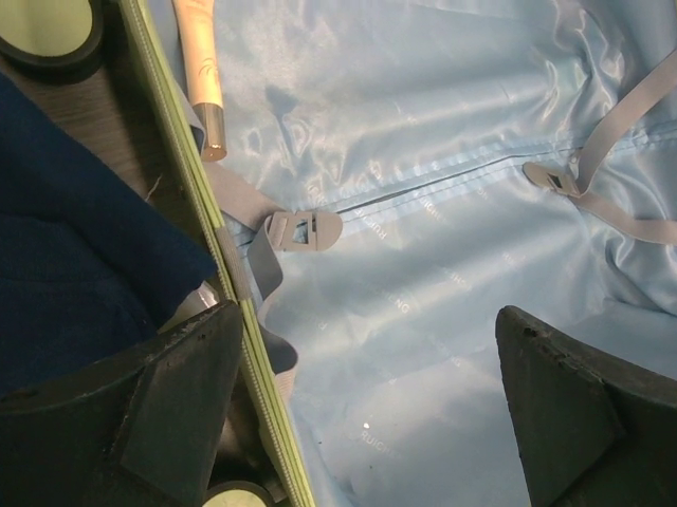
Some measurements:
Which side of the wheel at (x=39, y=26) is its far side from the gripper, left or right, as the camera sees it?
Options: right | left
-> left
Which side edge, right or left, could the navy cloth at (x=13, y=231) reach with the shorter sideways trip?
Options: right | left
-> left
Seen from the wrist camera, if the gripper carried a box over to the wheel at (x=39, y=26), which way would the gripper move, right or left?
Options: right | left
-> left
